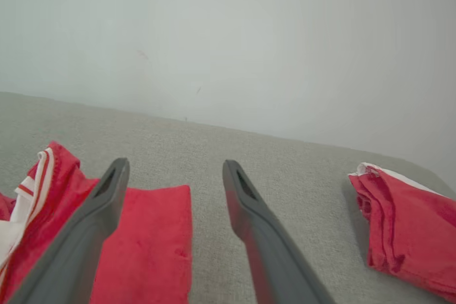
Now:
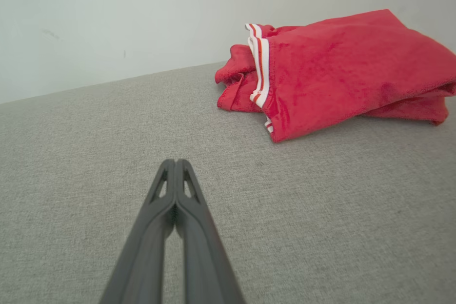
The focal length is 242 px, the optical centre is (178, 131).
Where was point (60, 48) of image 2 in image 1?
[143, 65]
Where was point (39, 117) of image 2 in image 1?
[107, 146]
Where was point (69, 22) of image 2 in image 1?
[160, 45]
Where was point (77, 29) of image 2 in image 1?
[164, 54]
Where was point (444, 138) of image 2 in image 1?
out of view
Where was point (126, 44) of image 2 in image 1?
[204, 81]
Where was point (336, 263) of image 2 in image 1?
out of view
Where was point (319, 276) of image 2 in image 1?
out of view
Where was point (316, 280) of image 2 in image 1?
out of view
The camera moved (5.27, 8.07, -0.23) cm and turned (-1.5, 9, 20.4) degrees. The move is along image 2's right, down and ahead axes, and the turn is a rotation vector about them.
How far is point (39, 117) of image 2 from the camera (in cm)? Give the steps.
In image 1: (107, 146)
Lens distortion: small
Without the rotation = (107, 146) rotated by (1.5, -9, -20.4) degrees = (74, 173)
Parallax in y = 173 - 117 = 56 px
Pixels from centre = 173 - 131 = 42 px
Depth = (focal length * move down - pixels from centre * move ahead) / parallax = (242 * 8.07 - 42 * (-0.23)) / 56 = (1952.94 - (-9.66)) / 56 = 1962.6 / 56 = 35.0 cm
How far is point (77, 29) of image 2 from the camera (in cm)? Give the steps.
In image 1: (164, 54)
Lens distortion: small
Without the rotation = (164, 54) rotated by (1.5, -9, -20.4) degrees = (97, 62)
Parallax in y = 62 - 29 = 33 px
Pixels from centre = 62 - 131 = -69 px
Depth = (focal length * move down - pixels from centre * move ahead) / parallax = (242 * 8.07 - (-69) * (-0.23)) / 33 = (1952.94 - 15.87) / 33 = 1937.07 / 33 = 58.7 cm
